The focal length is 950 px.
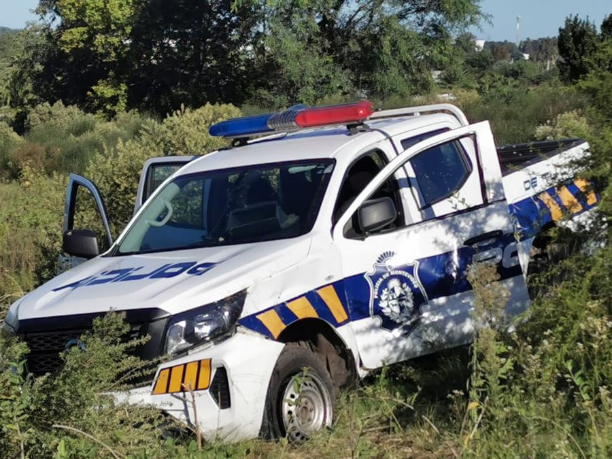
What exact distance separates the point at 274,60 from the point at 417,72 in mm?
6074

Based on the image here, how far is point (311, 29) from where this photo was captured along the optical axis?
35.1 meters

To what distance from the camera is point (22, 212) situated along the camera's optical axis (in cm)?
1308

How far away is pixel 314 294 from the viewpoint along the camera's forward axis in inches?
211

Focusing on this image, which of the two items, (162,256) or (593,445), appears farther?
(162,256)

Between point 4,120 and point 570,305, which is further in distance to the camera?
point 4,120

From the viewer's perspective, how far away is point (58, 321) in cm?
508

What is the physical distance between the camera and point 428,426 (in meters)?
5.08

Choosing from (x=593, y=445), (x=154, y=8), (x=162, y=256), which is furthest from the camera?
(x=154, y=8)

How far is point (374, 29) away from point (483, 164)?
3002cm

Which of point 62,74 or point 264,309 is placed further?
point 62,74

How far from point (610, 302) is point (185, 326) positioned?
2.27 meters

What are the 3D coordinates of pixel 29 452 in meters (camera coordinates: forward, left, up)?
(4.28, 1.25, -1.01)

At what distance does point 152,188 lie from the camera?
7.94 metres

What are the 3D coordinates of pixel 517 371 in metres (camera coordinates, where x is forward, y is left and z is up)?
(5.36, -1.20, -0.81)

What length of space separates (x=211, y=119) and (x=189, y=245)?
8336mm

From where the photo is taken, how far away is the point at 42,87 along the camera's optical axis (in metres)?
53.8

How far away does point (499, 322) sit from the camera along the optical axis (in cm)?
511

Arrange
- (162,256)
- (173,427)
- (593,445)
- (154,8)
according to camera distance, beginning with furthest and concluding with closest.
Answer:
(154,8) > (162,256) > (173,427) > (593,445)

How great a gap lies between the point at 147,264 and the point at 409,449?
1.92 meters

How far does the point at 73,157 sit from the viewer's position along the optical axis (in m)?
22.7

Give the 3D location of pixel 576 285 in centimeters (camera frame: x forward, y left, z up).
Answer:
(520, -149, -31)

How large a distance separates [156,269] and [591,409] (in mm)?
2526
